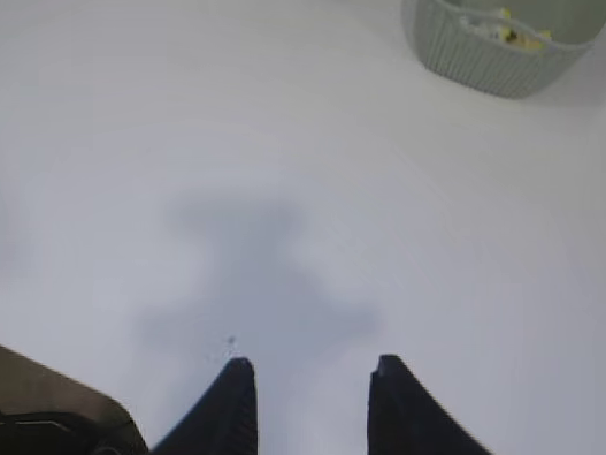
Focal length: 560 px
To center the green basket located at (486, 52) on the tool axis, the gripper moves 15.1 cm to the right and 3.2 cm up.
